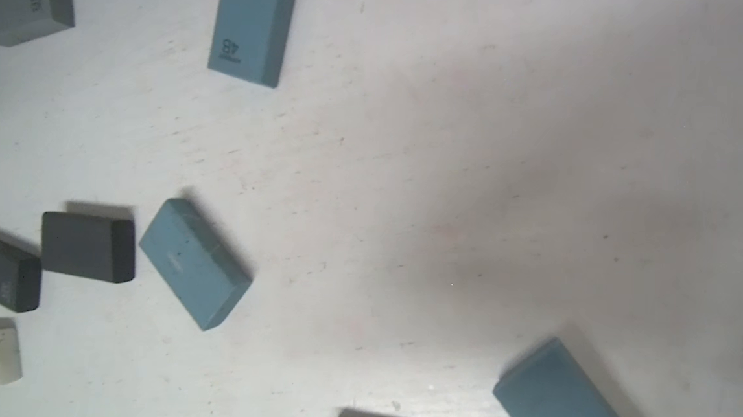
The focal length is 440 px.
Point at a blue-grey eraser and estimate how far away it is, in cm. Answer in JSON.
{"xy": [208, 281], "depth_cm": 16.5}
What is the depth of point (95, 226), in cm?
18.3
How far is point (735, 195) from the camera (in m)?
0.12
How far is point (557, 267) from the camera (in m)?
0.13
